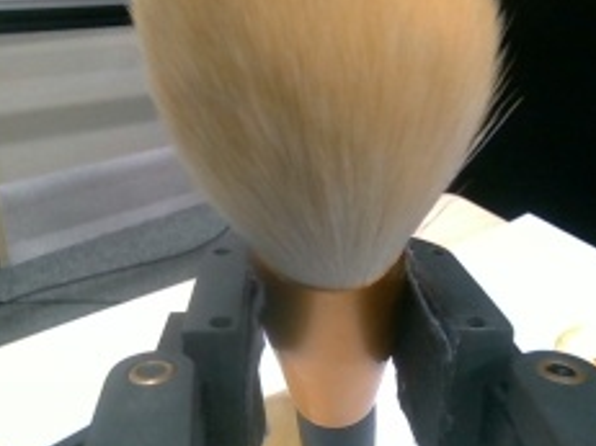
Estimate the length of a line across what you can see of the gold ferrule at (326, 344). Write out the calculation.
True span ≈ 2.1 cm
Opposite edges: (274, 346), (393, 342)
Span in the image = sqrt((393 - 274)^2 + (346 - 342)^2) = 119 px
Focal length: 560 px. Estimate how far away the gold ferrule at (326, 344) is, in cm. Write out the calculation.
Distance = focal length * true span / span in the image = 560 * 2.1 / 119 = 9.9 cm
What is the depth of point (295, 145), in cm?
6.7
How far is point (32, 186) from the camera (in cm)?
148.3
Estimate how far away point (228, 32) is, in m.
0.062
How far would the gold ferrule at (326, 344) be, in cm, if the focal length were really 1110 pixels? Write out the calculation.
Distance = focal length * true span / span in the image = 1110 * 2.1 / 119 = 19.6 cm
